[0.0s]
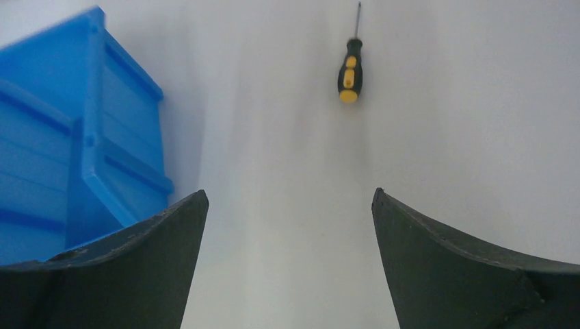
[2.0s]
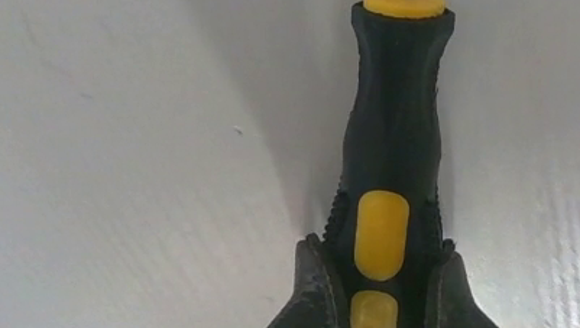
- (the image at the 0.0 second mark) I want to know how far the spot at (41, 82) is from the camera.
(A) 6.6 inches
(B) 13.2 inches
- B
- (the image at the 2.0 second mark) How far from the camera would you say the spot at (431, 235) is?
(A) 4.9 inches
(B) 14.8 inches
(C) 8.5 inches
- A
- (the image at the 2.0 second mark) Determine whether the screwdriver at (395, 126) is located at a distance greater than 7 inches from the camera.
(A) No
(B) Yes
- A
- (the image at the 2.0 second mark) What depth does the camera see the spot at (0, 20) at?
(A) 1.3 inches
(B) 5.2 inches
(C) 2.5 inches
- B
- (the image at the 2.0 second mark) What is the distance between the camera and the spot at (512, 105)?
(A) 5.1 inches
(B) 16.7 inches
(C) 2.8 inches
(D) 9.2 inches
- A
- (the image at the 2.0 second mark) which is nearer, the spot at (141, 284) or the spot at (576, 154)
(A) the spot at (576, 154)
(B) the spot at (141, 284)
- A
